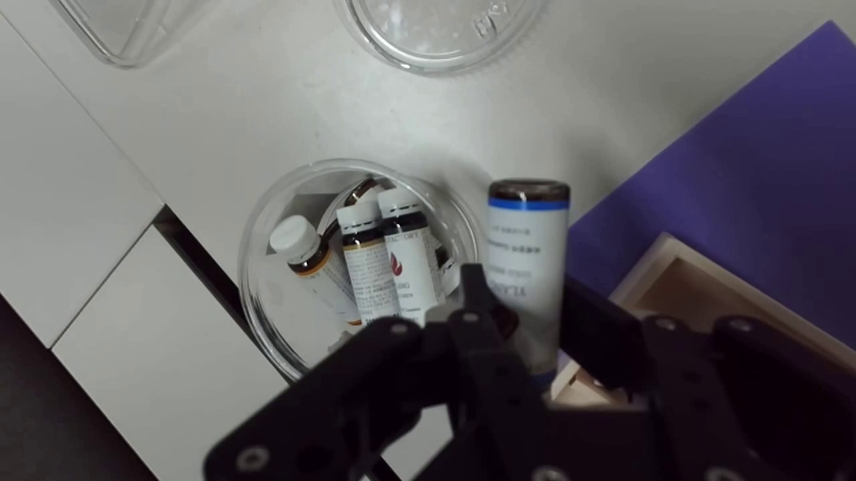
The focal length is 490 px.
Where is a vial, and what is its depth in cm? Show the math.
Location: (527, 201)
Opposite edges: (487, 281), (562, 285)
Span in the image = √((562 - 487)² + (285 - 281)²) = 75 px
Actual span ≈ 2.2 cm
Distance = focal length × actual span / span in the image = 490 × 2.2 / 75 = 14.4 cm
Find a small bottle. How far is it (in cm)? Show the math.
Location: (364, 246)
Opposite edges: (347, 266), (387, 258)
Span in the image = √((387 - 347)² + (266 - 258)²) = 41 px
Actual span ≈ 2.2 cm
Distance = focal length × actual span / span in the image = 490 × 2.2 / 41 = 26.3 cm
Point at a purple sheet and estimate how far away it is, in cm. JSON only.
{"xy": [747, 188], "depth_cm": 24.1}
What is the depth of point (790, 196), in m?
0.237
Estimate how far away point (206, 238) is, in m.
0.336
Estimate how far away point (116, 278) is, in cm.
36.5
